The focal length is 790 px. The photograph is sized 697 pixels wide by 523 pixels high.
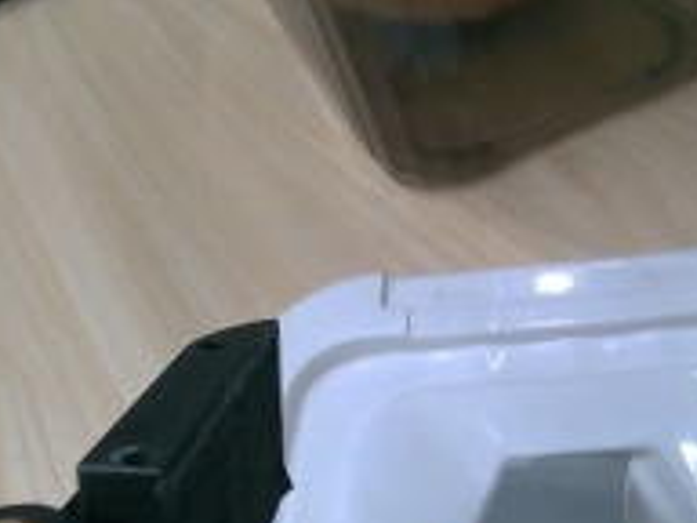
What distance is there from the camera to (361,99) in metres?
0.224

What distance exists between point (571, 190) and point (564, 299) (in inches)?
1.86

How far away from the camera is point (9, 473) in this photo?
0.212m

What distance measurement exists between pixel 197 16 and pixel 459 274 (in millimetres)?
202

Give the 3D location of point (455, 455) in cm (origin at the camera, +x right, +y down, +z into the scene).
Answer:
(2.4, 4.3, 16.9)

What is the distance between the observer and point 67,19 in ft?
1.270

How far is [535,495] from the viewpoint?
0.130m

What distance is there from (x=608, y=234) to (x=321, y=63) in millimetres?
104

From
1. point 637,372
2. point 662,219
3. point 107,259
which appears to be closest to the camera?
point 637,372

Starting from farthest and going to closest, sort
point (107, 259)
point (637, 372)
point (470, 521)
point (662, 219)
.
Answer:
1. point (107, 259)
2. point (662, 219)
3. point (637, 372)
4. point (470, 521)

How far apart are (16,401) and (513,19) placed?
0.559 ft

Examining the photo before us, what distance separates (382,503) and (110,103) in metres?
0.222

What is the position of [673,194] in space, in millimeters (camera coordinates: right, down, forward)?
(92, -19, 216)

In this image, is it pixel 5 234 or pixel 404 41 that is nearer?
pixel 404 41

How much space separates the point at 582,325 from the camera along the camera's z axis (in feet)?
0.615

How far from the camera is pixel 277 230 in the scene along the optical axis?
0.817 feet

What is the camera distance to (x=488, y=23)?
0.202 meters

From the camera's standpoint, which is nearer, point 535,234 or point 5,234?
point 535,234

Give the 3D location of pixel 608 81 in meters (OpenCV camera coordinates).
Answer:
(0.078, -0.054, 0.232)

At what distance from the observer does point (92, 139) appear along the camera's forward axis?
313mm

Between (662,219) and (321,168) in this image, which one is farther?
(321,168)

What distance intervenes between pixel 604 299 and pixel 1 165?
23.3cm

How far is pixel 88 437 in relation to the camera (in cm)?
21.3
